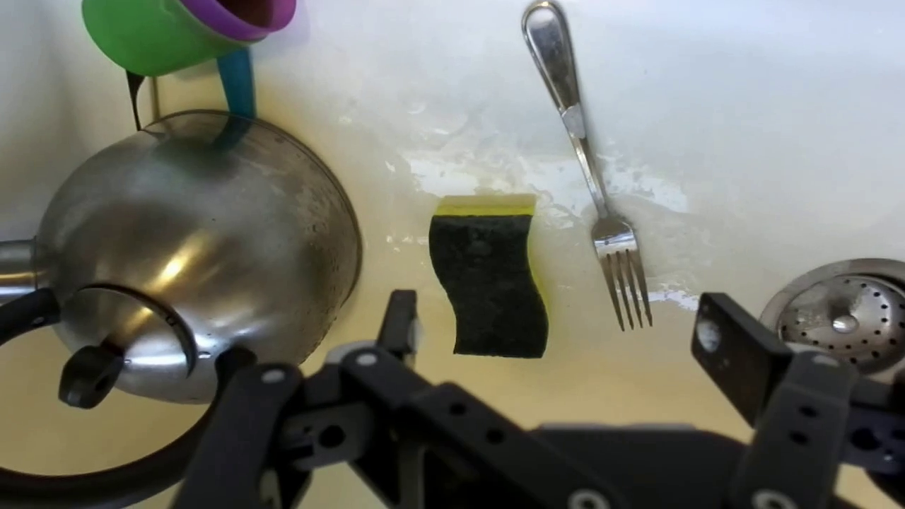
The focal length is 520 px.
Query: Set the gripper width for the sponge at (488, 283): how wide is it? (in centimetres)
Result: about 6 centimetres
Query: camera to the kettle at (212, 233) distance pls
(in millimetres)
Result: about 289 millimetres
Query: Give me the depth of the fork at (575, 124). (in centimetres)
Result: about 31 centimetres
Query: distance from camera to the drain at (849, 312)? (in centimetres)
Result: about 35 centimetres
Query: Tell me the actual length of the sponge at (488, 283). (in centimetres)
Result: about 12 centimetres
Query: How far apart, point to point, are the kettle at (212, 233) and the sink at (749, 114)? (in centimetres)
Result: about 31 centimetres
